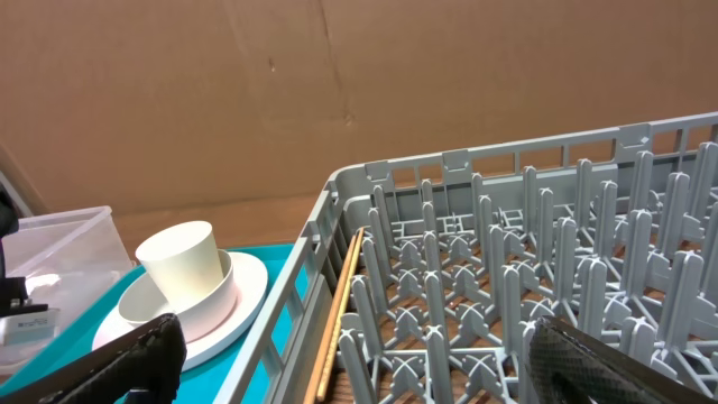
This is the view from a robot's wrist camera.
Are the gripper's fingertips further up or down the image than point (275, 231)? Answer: down
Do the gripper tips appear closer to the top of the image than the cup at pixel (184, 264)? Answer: no
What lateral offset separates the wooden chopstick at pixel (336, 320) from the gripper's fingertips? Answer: 0.019 meters to the left
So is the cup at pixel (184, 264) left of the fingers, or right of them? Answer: left
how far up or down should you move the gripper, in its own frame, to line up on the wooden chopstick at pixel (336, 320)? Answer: 0.160 meters down
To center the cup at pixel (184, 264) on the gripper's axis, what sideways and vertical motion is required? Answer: 0.172 meters to the left, 0.136 meters down
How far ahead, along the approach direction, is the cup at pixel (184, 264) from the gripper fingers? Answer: 0.228 meters
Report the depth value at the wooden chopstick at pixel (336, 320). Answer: 0.323 meters
